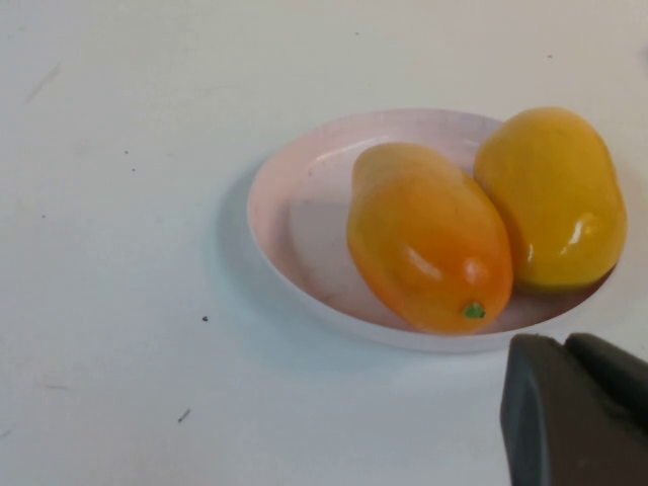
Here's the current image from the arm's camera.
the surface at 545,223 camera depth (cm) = 25.7
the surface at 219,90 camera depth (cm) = 44.3
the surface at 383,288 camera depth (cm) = 24.6
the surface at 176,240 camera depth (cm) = 32.2
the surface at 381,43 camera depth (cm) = 50.3
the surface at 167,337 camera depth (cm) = 27.3
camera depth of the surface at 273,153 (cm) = 38.2
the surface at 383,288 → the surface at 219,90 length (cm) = 25.7
